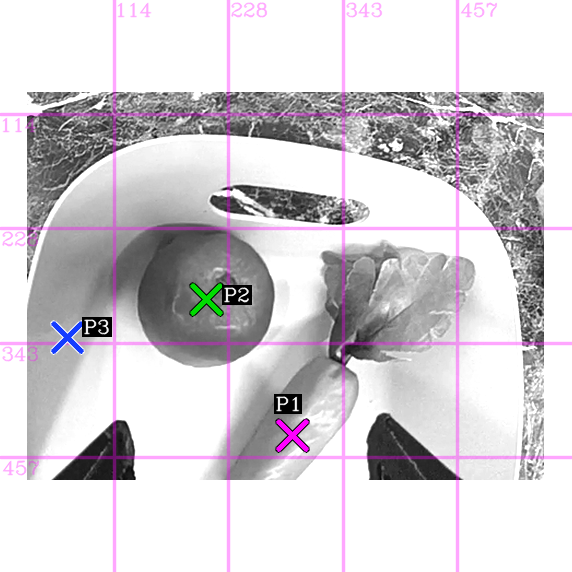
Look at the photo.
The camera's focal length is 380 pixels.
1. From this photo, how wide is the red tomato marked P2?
Just about 67 mm.
